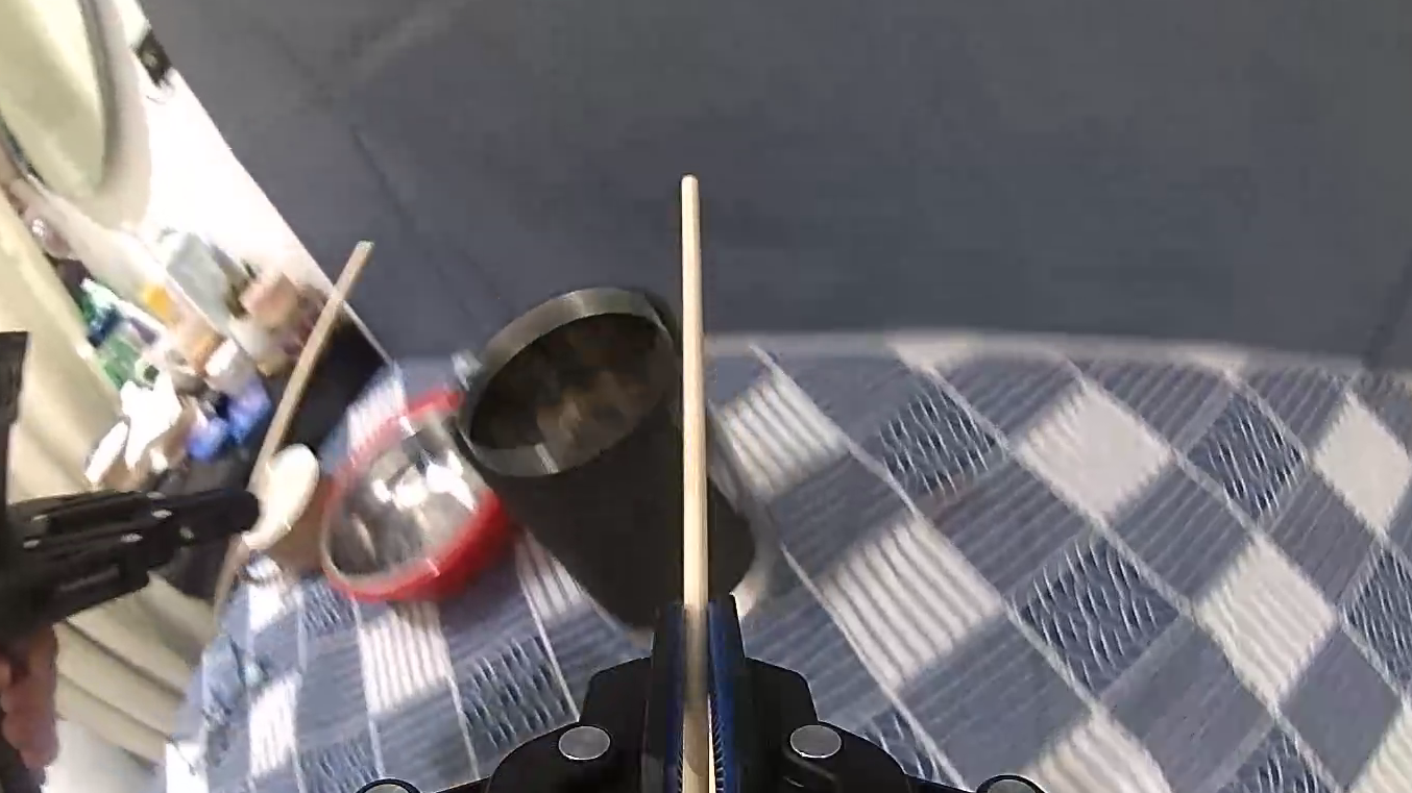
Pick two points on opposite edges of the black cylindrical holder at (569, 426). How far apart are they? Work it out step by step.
Physical span ≈ 13.4 cm
Edge pixels: (569, 293), (569, 571)
Span in the image = 571 - 293 = 278 px
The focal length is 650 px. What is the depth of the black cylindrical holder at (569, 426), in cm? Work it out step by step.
Depth = focal length × physical span / span in the image = 650 × 13.4 / 278 = 31.3 cm
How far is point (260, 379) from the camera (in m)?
0.633
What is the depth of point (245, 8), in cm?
32.2
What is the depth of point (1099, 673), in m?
0.255
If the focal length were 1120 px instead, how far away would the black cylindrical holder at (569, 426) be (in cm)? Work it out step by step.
Depth = focal length × physical span / span in the image = 1120 × 13.4 / 278 = 54.0 cm
